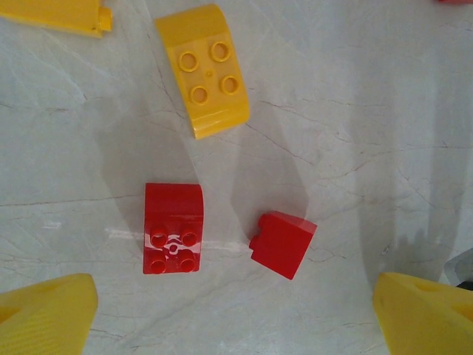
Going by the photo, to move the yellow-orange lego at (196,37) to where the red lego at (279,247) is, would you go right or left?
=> right
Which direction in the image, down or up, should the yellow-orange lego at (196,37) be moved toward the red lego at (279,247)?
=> down
